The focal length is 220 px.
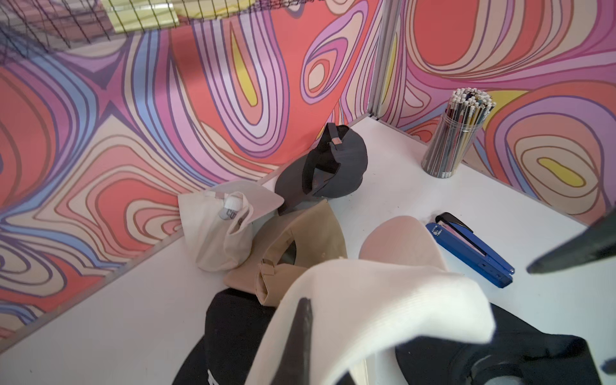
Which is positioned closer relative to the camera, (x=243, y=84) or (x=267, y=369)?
(x=267, y=369)

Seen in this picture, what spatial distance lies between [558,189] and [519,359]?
45.9cm

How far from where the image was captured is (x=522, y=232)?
46.2cm

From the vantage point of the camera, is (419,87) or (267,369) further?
(419,87)

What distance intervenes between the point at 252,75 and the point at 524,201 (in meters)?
0.69

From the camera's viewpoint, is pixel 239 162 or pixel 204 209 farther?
pixel 239 162

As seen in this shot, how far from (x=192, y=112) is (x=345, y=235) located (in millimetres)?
388

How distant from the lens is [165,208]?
46.9cm

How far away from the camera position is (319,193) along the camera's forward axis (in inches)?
17.19

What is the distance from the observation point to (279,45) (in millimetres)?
466

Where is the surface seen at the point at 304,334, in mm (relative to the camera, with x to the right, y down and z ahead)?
(-1, 46, 73)

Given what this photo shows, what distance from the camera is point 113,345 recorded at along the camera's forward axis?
0.35m

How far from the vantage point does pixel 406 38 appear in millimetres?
626

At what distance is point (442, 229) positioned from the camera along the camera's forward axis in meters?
0.44

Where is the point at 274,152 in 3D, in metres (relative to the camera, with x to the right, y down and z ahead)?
(-0.097, -0.095, 0.605)

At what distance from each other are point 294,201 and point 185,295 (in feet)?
0.88

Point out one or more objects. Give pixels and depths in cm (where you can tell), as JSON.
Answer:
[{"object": "dark grey cap", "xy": [333, 166]}, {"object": "cream fabric", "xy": [383, 300]}, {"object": "tan cap", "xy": [300, 240], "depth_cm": 40.2}, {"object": "white cap", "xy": [217, 229], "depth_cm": 47.2}]

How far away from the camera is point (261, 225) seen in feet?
1.62
